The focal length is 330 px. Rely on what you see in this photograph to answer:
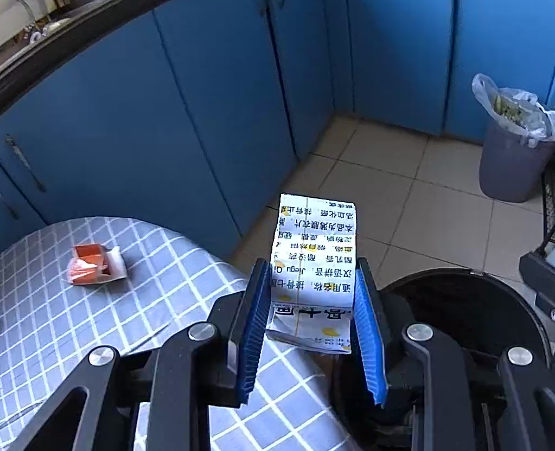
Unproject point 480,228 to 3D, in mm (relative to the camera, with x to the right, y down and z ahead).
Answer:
(625, 22, 902)

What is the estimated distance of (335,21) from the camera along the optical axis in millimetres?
1000

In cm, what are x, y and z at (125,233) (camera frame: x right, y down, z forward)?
(-16.1, 1.2, 32.9)

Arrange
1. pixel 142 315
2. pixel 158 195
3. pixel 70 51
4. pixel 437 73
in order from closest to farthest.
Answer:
1. pixel 142 315
2. pixel 70 51
3. pixel 158 195
4. pixel 437 73

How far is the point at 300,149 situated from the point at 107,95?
75.4cm

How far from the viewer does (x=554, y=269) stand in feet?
0.341

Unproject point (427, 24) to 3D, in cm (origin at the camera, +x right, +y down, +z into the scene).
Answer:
(45.9, -62.6, 83.3)

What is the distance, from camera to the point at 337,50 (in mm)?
1089

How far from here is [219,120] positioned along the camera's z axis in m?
0.751

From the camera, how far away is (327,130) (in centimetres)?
130.8

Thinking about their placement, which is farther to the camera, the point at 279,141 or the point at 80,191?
the point at 279,141

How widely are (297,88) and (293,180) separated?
32.3 centimetres

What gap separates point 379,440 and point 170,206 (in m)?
0.596

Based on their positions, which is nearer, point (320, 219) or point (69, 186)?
point (320, 219)

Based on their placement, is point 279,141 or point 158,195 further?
point 279,141

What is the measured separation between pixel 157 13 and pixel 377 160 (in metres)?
0.903

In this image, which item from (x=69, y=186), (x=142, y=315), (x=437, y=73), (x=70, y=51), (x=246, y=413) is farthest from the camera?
(x=437, y=73)

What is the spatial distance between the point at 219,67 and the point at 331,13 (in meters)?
0.571

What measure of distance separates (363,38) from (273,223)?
709 mm

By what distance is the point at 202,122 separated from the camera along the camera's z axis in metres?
0.707

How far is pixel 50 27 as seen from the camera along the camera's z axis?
0.455 m

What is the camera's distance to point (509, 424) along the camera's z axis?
47mm

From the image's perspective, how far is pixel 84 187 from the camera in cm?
50.2
